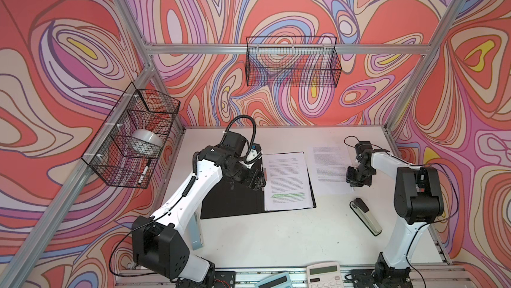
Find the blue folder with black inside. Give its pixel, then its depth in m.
(288, 185), 0.996 m
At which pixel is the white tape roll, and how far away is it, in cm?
(146, 134), 75.4 cm
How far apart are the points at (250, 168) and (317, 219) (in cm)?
38.9
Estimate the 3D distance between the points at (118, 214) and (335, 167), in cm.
91.2
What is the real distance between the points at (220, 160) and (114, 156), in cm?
42.6
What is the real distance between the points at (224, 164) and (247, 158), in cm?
16.5
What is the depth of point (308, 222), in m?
0.891
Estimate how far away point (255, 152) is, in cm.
74.1
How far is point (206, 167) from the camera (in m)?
0.532
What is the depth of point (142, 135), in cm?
74.9
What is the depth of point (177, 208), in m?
0.450
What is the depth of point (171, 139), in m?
1.175
